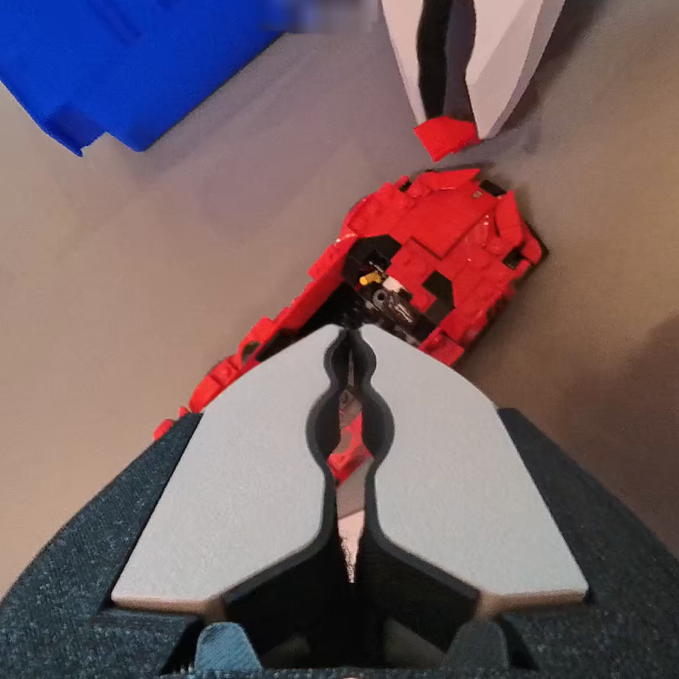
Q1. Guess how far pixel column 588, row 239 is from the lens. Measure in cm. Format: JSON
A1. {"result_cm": 19.7}

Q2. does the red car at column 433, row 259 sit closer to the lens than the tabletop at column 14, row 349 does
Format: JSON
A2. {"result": true}

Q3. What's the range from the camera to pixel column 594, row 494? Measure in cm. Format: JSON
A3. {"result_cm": 7.6}

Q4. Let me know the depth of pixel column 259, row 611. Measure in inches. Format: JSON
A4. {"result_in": 2.6}

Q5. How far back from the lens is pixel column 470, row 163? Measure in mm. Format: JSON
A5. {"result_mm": 220}

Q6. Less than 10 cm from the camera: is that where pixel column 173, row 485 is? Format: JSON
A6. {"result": true}

